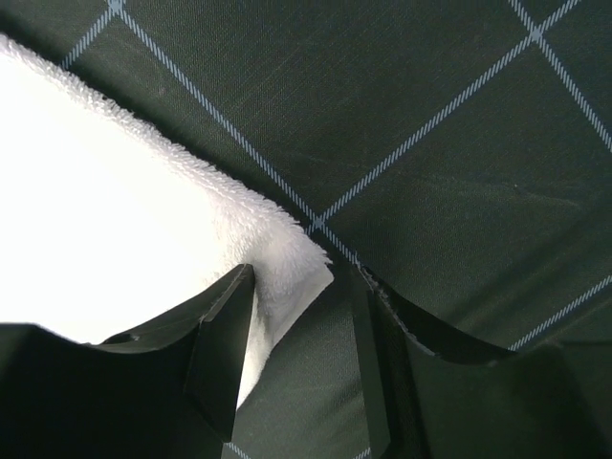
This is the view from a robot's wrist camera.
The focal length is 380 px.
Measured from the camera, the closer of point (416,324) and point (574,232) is point (416,324).
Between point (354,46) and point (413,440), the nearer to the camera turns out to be point (413,440).
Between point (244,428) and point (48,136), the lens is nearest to point (48,136).
